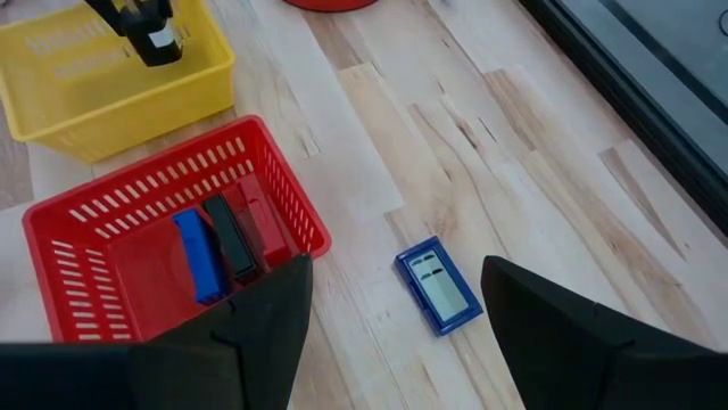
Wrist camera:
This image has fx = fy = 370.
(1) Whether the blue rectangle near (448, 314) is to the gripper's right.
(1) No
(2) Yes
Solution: (2)
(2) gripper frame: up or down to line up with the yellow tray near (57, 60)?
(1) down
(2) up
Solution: (2)
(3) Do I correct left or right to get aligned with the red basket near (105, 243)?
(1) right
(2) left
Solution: (2)
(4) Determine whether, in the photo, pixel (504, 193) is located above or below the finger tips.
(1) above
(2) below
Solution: (1)
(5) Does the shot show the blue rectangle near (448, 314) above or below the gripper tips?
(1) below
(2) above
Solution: (1)
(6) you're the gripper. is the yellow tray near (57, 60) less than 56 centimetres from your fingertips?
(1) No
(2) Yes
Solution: (2)
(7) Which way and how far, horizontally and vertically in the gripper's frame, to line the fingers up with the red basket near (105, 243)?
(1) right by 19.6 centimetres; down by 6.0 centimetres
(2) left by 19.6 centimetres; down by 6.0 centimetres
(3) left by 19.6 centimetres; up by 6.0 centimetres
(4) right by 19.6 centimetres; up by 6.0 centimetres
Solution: (2)
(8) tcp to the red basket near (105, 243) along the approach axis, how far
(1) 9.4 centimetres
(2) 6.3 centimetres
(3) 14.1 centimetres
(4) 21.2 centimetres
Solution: (3)
